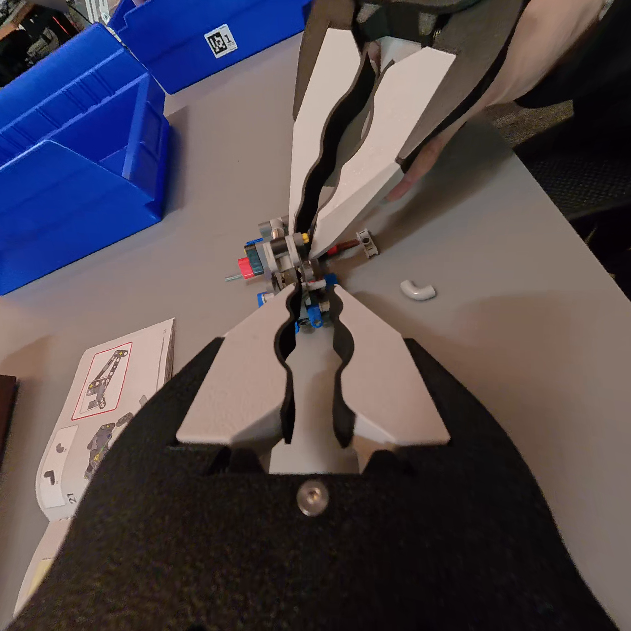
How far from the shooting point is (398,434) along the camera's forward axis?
0.213 ft

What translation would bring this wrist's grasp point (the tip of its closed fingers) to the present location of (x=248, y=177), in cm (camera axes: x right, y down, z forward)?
(-6.8, -12.6, 11.7)

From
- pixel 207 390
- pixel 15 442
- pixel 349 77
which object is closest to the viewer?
pixel 207 390

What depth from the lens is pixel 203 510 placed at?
0.157 ft

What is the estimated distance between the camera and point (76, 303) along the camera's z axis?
11.27 inches

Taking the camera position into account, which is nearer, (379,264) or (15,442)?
(379,264)

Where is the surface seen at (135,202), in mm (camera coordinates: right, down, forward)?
(-177, -111, 261)

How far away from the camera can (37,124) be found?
34.6cm

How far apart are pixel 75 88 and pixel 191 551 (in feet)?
1.644

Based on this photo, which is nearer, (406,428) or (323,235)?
(406,428)

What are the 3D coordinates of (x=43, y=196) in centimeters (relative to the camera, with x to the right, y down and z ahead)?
(-24.1, -10.5, 23.4)

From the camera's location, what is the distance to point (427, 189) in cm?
19.5

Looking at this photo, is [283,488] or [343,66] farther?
[343,66]

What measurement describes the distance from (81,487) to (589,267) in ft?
1.127

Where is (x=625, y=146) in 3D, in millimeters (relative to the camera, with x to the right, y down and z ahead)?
(211, -115, 180)

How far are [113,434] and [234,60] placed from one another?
1.849 ft

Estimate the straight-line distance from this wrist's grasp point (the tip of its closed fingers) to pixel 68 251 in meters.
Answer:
0.322

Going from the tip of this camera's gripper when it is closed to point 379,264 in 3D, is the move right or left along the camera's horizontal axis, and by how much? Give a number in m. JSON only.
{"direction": "right", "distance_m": 0.045}

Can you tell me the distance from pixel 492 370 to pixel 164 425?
151 millimetres

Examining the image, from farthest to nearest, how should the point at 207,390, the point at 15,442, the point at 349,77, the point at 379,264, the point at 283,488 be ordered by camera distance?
the point at 15,442 → the point at 379,264 → the point at 349,77 → the point at 207,390 → the point at 283,488

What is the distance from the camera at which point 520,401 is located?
13.2 cm

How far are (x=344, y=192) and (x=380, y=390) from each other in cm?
9.9

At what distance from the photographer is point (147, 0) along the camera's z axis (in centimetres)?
38.9

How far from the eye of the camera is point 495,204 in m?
0.174

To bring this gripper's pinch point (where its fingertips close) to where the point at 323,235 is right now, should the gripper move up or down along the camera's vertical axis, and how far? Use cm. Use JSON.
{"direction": "up", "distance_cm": 2.9}

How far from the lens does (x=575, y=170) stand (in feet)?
0.625

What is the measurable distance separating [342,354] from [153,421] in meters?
0.066
